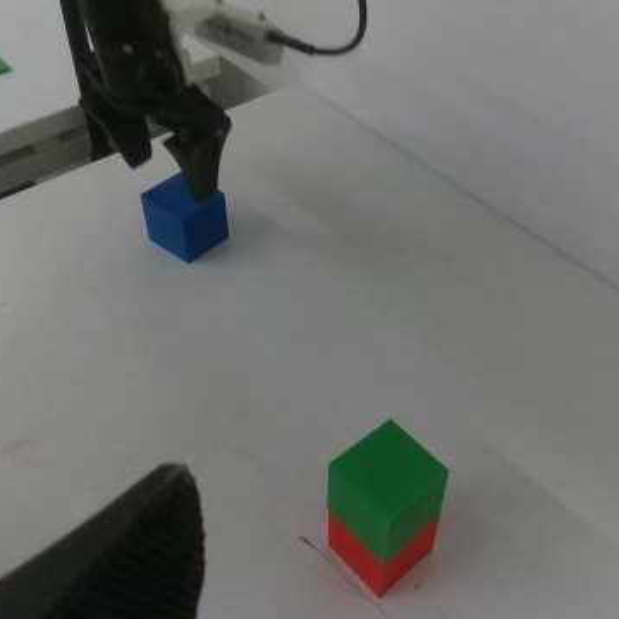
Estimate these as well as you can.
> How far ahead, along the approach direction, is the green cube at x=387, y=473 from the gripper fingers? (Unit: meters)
0.270
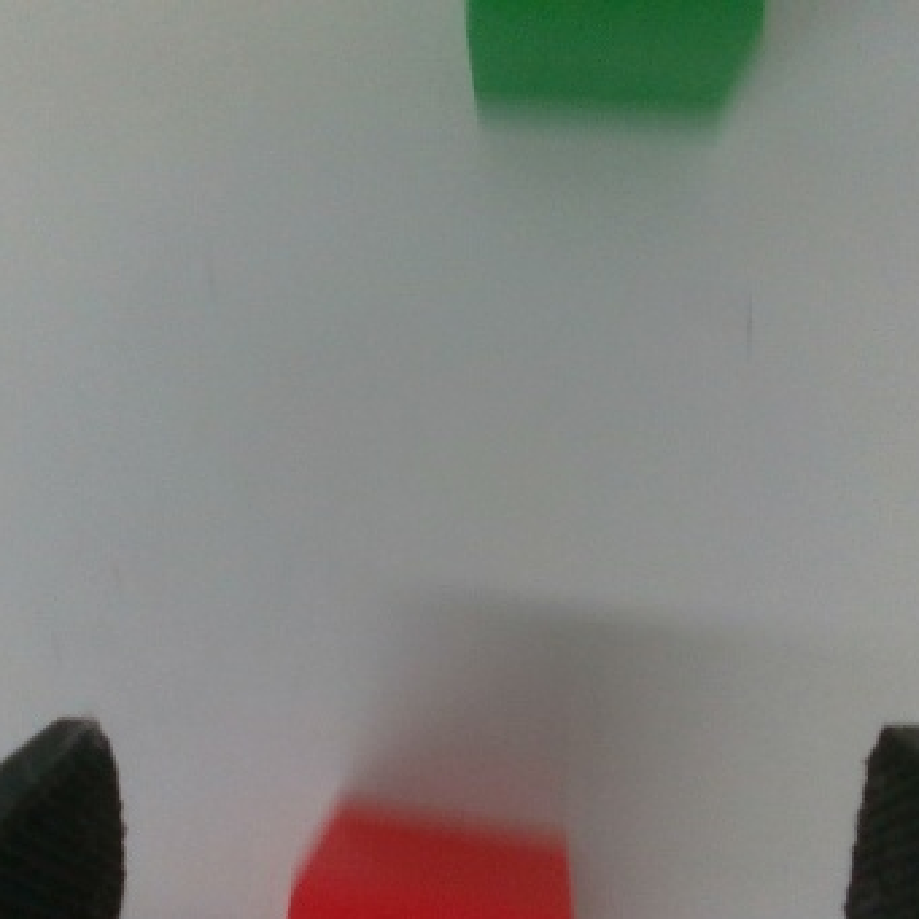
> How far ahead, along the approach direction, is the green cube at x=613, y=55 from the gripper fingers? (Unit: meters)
0.139
